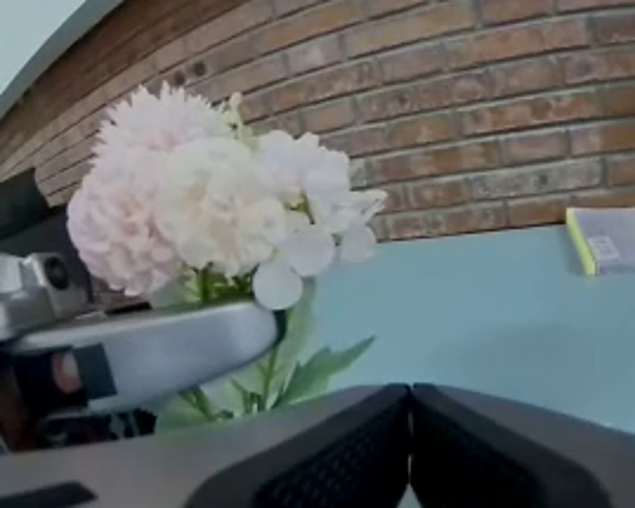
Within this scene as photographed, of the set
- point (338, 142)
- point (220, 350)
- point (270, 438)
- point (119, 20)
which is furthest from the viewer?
point (119, 20)

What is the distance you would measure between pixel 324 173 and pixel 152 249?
69mm

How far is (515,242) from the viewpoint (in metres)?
0.531

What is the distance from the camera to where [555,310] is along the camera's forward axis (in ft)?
1.159

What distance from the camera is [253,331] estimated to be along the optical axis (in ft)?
0.478

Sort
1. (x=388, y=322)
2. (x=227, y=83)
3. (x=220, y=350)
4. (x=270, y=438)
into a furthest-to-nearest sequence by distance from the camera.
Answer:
(x=227, y=83), (x=388, y=322), (x=220, y=350), (x=270, y=438)

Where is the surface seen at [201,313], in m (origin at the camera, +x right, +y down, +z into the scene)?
(-0.044, 0.022, 0.139)

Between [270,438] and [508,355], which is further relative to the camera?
[508,355]

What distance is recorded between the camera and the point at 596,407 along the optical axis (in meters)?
0.232

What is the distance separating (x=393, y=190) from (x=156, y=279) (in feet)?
1.920

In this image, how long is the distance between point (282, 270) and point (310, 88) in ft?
1.947

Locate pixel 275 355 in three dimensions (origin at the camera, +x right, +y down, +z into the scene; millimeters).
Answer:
(-20, 46, 166)

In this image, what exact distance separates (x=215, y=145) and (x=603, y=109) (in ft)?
1.946

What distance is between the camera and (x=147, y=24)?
76.1 cm

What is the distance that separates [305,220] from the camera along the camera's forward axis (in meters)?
0.138

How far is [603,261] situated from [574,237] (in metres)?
0.087

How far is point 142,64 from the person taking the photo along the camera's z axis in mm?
820

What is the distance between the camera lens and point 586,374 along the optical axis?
26.3 centimetres

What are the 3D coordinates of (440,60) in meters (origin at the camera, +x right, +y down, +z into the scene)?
(0.191, -0.321, 0.509)

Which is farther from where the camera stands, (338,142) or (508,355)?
(338,142)

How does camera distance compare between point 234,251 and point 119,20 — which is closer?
point 234,251

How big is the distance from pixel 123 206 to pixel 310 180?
6.6 cm

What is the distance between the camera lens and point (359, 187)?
2.250 feet
